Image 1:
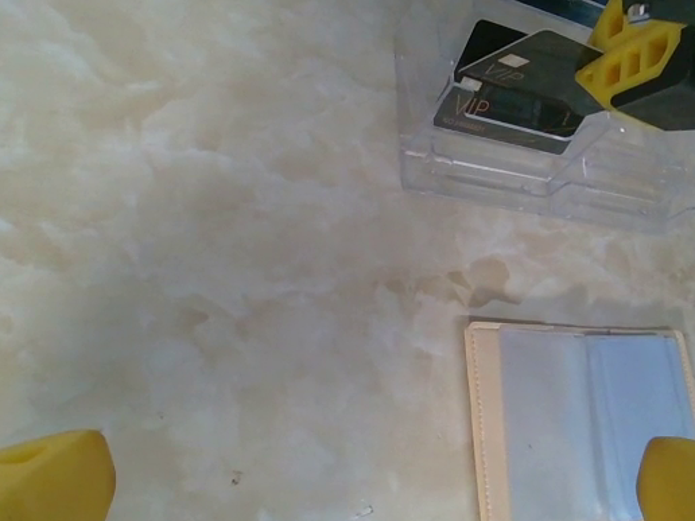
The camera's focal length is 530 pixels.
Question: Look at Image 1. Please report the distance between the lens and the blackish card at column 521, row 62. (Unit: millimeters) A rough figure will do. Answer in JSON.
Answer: {"answer_mm": 236}

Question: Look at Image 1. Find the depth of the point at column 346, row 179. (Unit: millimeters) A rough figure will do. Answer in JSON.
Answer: {"answer_mm": 268}

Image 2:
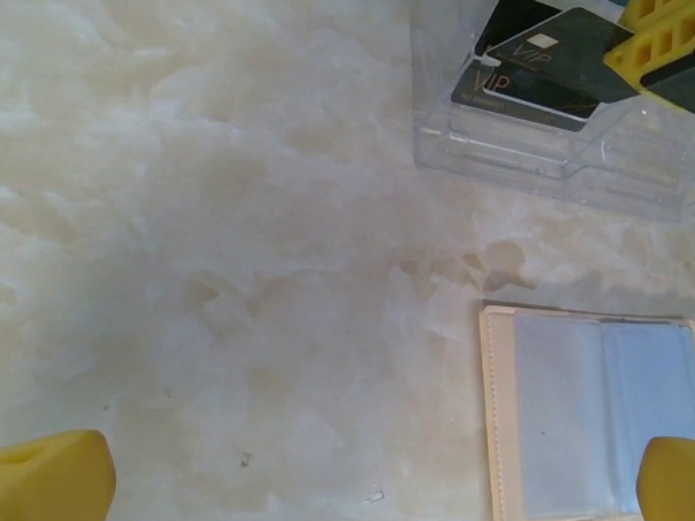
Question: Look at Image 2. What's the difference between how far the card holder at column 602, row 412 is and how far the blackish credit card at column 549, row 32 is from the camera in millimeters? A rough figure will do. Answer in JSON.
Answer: {"answer_mm": 47}

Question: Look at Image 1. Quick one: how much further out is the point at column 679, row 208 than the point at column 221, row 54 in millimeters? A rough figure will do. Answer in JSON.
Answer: {"answer_mm": 98}

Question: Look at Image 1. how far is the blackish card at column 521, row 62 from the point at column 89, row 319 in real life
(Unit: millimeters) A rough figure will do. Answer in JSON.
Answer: {"answer_mm": 212}

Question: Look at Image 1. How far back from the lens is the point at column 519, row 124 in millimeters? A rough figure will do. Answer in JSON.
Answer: {"answer_mm": 273}

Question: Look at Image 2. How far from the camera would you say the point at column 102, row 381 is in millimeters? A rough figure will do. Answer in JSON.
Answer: {"answer_mm": 191}

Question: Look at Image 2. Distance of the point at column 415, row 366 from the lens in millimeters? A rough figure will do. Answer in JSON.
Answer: {"answer_mm": 239}

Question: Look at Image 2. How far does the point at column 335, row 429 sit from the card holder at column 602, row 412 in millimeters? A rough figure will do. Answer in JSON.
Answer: {"answer_mm": 145}

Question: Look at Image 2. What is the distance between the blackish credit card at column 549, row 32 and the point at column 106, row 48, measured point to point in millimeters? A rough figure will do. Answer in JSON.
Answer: {"answer_mm": 185}

